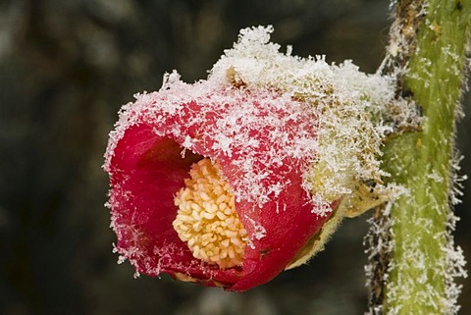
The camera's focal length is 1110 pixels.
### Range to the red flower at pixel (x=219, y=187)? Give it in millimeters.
187 mm

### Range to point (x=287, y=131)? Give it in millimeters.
182 mm

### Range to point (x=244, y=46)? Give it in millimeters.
197 mm

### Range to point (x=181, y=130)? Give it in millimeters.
179 mm

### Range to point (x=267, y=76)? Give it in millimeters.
190 mm

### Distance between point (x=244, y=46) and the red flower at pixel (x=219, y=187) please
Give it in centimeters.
2.7 cm

